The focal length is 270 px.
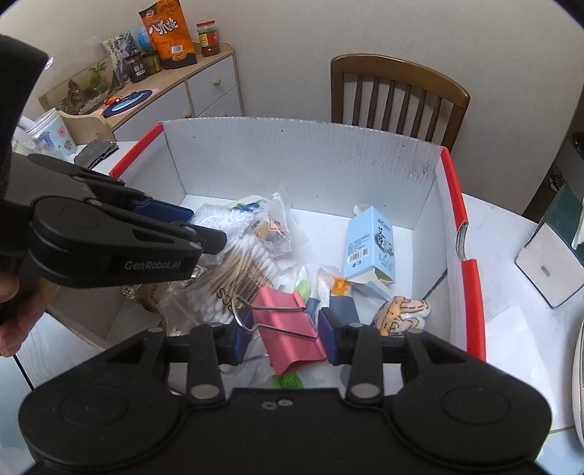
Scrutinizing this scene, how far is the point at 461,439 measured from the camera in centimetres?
3.5

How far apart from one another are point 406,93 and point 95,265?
3.103 ft

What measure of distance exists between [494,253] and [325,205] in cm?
20.9

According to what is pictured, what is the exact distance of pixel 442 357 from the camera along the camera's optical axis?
73mm

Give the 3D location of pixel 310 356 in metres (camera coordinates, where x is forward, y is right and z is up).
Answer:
(0.130, 0.012, -0.054)

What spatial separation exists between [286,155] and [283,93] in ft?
2.685

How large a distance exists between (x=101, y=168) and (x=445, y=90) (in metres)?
0.888

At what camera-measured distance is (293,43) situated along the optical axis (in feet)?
2.368

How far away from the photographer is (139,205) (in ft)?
0.559

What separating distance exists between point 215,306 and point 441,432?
0.163 m

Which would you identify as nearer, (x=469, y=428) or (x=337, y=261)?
(x=469, y=428)

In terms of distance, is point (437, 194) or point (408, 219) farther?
point (408, 219)

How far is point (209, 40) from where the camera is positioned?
0.700 meters

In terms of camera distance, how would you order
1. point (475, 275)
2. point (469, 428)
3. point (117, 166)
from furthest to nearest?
point (117, 166) > point (475, 275) > point (469, 428)

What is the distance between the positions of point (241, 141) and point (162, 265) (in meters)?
0.173

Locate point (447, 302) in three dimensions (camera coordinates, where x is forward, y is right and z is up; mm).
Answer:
(143, 97, -32)

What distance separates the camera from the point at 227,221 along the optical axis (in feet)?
0.714

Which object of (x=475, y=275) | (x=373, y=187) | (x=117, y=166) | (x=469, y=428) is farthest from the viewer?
(x=373, y=187)

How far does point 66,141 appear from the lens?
42.6 centimetres

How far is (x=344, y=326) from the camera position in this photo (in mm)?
104

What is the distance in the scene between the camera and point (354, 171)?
0.777 ft

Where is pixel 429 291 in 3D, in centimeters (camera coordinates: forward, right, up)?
(18.3, 10.7, -3.2)

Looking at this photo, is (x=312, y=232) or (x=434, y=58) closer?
(x=312, y=232)
